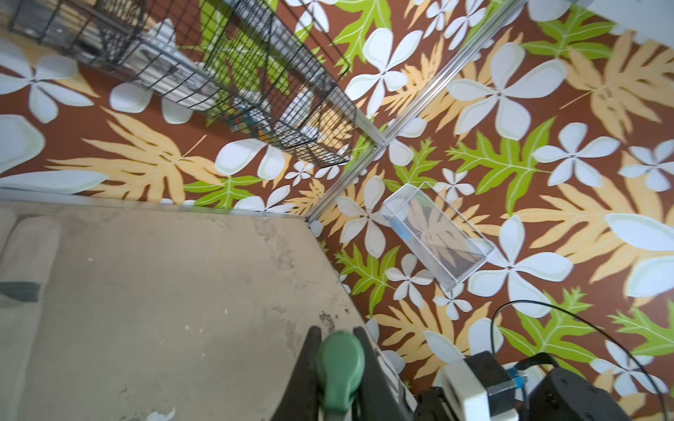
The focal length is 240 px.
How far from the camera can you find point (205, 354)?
1.211 feet

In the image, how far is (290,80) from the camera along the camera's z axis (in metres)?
0.456

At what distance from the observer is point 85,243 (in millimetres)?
348

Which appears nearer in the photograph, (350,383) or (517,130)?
(350,383)

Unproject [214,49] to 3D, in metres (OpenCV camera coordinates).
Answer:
(-0.178, -0.219, 0.348)

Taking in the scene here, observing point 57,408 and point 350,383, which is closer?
point 350,383

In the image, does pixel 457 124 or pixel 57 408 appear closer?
pixel 57 408

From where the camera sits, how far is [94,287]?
0.324m

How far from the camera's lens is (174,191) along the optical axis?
509mm

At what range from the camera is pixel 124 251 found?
14.89 inches

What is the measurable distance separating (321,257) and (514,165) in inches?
23.82

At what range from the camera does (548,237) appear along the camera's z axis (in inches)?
22.50

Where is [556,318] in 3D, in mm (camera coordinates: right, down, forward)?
(519, 241, 553)

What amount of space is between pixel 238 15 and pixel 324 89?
20.2 cm

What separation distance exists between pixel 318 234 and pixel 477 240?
0.543 m

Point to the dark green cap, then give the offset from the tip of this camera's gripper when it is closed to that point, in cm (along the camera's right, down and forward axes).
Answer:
(341, 365), offset (0.1, -1.3, -3.5)

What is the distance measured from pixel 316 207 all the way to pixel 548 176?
27.20 inches

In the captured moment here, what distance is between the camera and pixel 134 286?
358 millimetres
